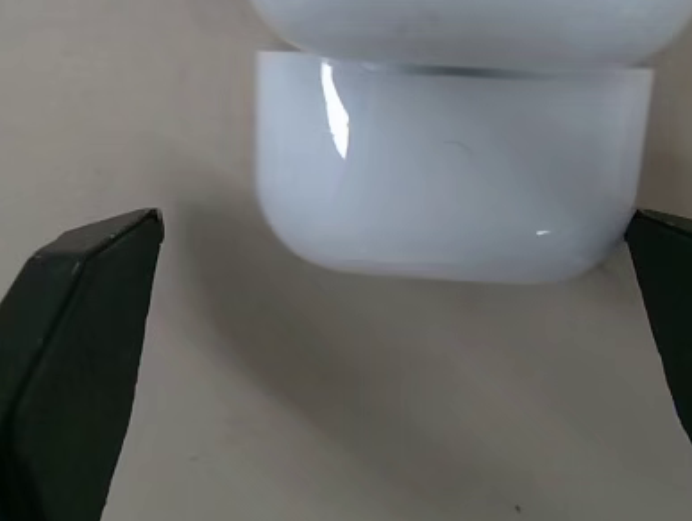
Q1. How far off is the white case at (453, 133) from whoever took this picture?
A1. Looking through the camera, the white case at (453, 133) is about 3.2 inches away.

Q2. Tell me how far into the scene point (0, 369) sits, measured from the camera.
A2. Point (0, 369) has a depth from the camera of 2.5 inches.

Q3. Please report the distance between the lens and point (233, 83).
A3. From the viewpoint of this photo, point (233, 83) is 3.9 inches away.

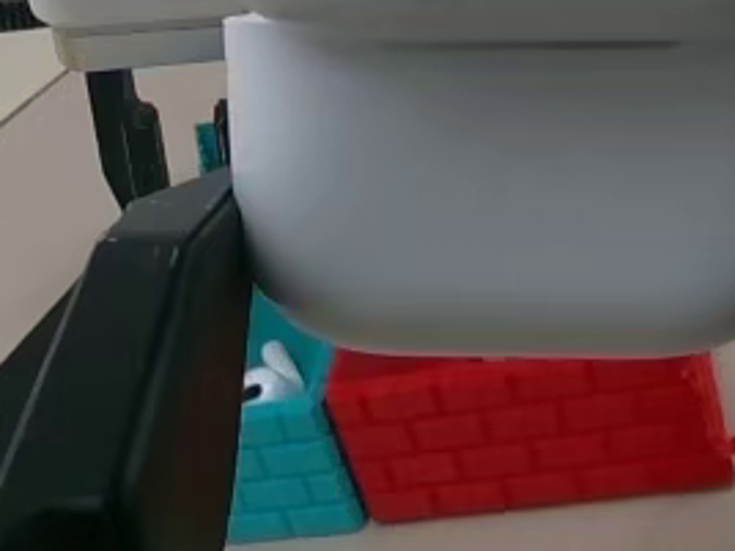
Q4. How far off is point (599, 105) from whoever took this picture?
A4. Looking through the camera, point (599, 105) is about 3.2 inches away.

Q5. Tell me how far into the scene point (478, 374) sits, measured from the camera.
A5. Point (478, 374) has a depth from the camera of 7.8 inches.

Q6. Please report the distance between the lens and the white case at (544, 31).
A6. From the viewpoint of this photo, the white case at (544, 31) is 2.9 inches away.

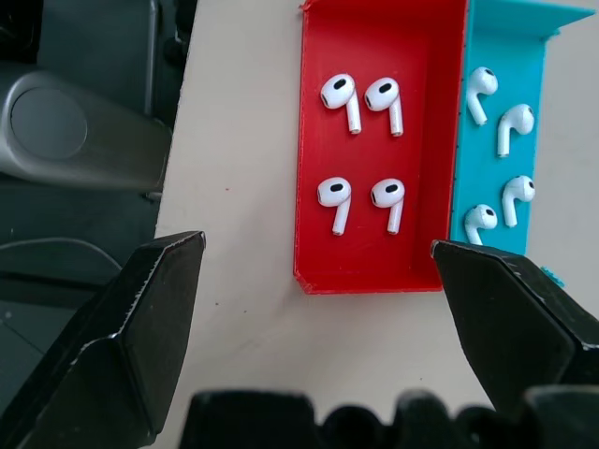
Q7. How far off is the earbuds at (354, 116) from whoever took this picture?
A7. Looking through the camera, the earbuds at (354, 116) is about 7.6 inches away.

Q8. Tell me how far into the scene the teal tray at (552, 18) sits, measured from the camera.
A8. The teal tray at (552, 18) has a depth from the camera of 7.6 inches.

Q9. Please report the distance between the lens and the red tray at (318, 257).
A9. From the viewpoint of this photo, the red tray at (318, 257) is 8.0 inches away.

